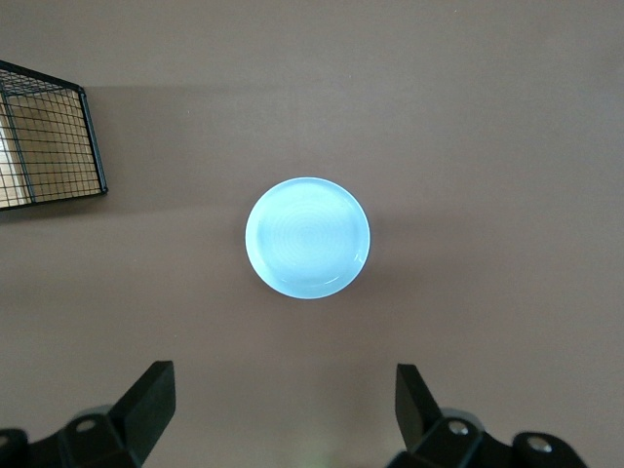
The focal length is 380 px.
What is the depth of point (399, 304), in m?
0.60
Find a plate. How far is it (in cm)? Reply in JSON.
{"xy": [306, 233], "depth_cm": 57.5}
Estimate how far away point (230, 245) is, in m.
0.59
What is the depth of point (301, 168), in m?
0.56
